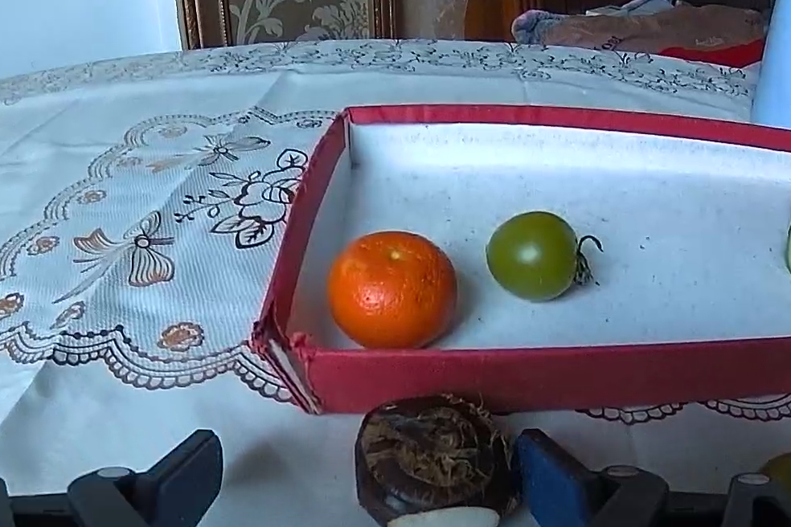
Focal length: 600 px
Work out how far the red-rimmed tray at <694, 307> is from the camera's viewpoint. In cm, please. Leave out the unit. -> 22.4
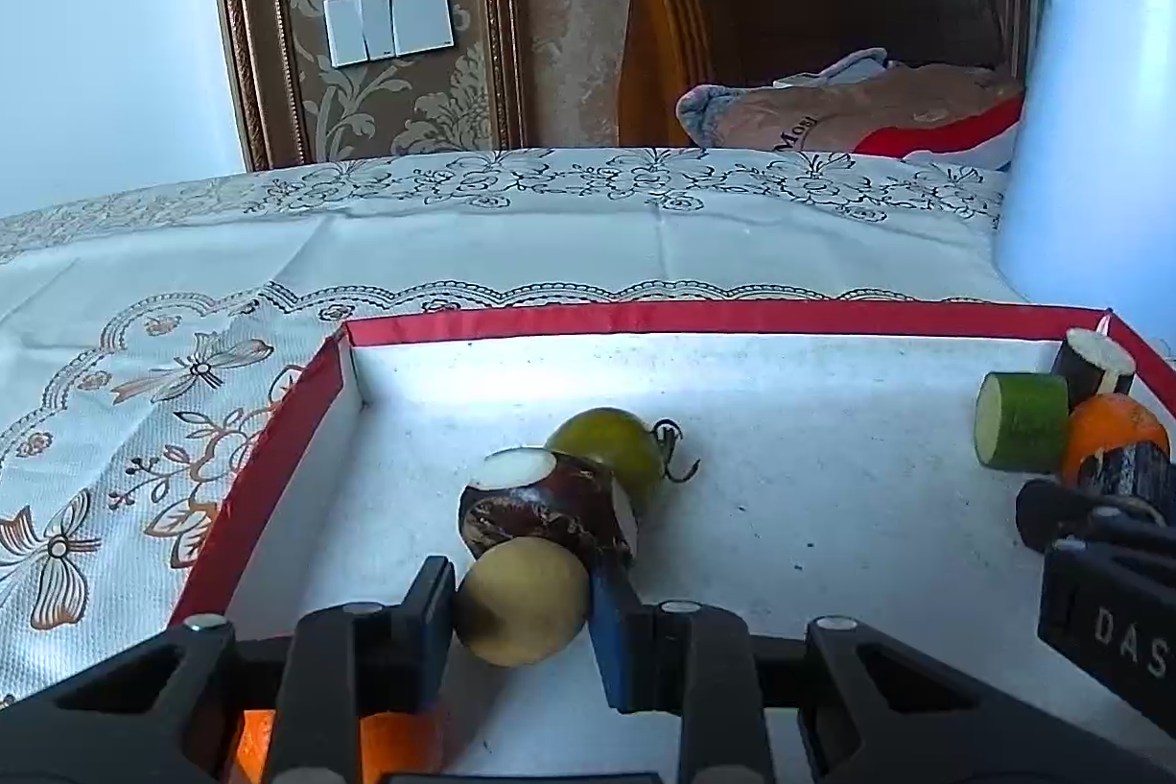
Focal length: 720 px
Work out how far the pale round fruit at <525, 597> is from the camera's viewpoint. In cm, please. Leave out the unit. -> 14.0
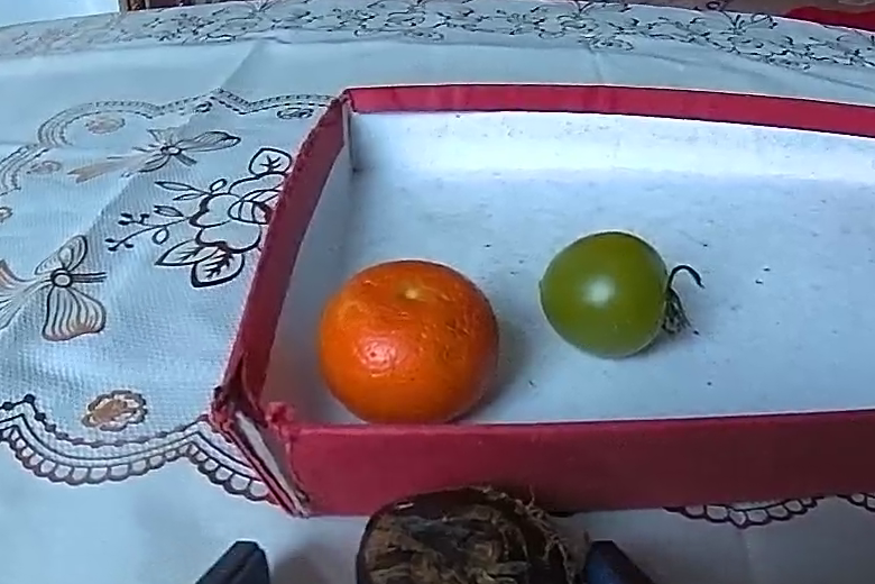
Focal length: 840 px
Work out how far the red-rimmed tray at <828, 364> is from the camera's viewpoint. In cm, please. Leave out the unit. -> 23.0
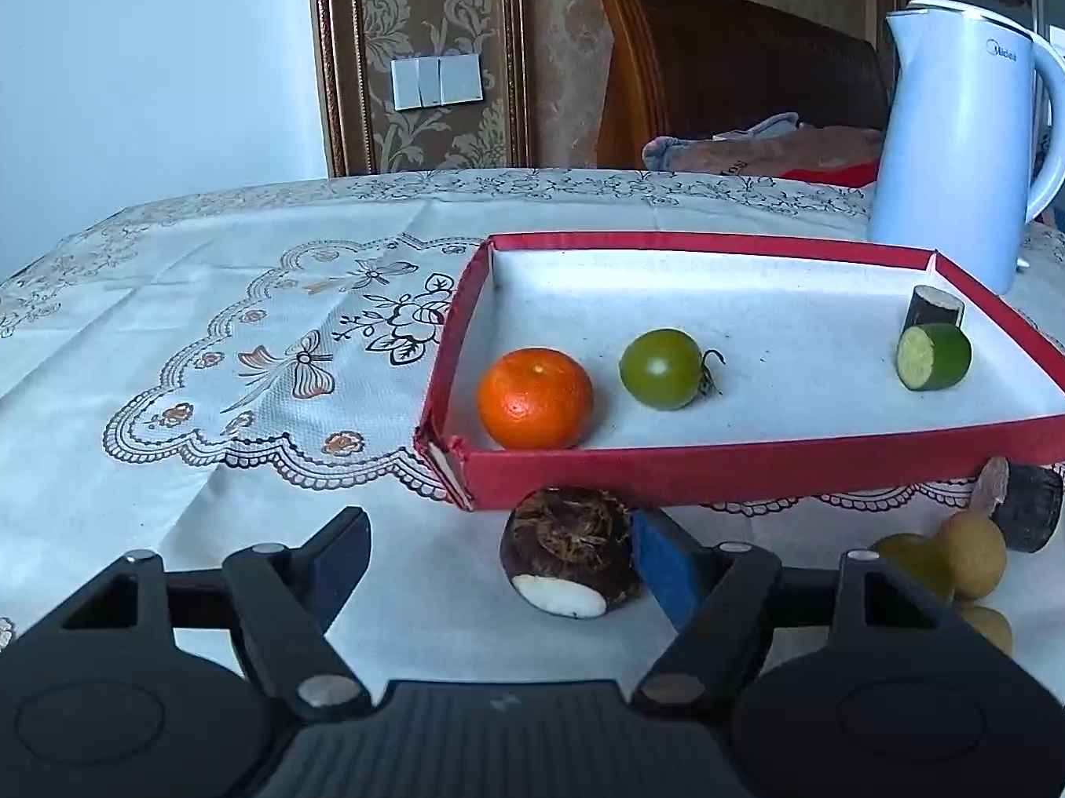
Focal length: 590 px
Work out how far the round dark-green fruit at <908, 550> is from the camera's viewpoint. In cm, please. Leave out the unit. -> 13.7
